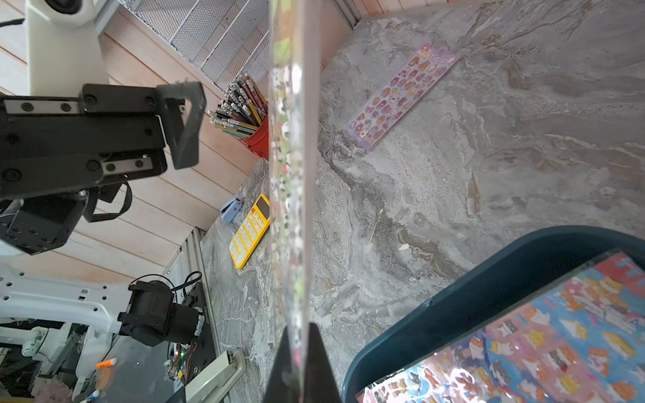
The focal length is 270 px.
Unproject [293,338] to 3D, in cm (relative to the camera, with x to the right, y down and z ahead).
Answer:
(-0.9, 3.7, 8.1)

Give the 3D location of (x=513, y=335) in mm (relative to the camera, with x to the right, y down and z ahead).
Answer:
(137, 90, 211)

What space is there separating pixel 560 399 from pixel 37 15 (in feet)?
1.297

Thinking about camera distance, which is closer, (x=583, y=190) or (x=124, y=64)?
(x=583, y=190)

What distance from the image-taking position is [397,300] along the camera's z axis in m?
0.328

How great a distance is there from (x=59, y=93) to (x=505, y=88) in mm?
452

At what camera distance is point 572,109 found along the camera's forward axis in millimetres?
294

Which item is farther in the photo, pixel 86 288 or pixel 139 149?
pixel 86 288

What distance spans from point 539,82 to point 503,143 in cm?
8.0

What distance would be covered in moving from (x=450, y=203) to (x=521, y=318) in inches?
5.72

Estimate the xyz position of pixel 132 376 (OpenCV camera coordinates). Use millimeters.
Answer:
(-470, 402, 655)

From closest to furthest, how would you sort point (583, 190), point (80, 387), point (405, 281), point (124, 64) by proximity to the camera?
point (583, 190) → point (405, 281) → point (124, 64) → point (80, 387)

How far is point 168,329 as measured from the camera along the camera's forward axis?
48.2 cm

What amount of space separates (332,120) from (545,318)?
0.466 metres

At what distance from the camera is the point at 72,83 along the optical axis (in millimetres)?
166

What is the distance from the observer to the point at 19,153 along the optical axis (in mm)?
136

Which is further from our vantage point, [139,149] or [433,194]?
[433,194]

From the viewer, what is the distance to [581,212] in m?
0.256

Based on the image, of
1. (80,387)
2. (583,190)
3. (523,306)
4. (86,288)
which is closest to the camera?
(523,306)

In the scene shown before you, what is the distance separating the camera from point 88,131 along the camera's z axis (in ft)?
0.530

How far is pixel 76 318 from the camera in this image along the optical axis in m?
0.399

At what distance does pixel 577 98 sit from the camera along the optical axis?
29.5 centimetres

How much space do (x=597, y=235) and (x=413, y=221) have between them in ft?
0.565
